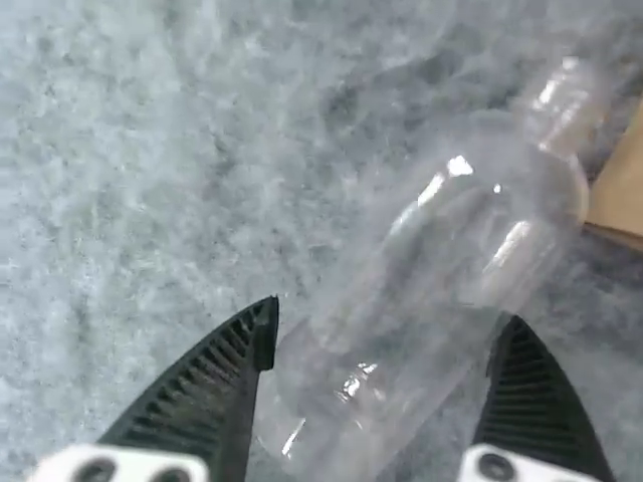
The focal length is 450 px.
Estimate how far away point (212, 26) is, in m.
0.156
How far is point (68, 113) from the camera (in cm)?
17.3
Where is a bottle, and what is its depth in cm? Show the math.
Pixel: (474, 226)
Endpoints: (373, 215), (499, 313)
Span in pixels = √((499 - 373)² + (313 - 215)²) = 160 px
True span ≈ 5.0 cm
Distance = focal length × true span / span in pixels = 450 × 5.0 / 160 = 14.1 cm
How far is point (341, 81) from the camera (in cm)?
14.8
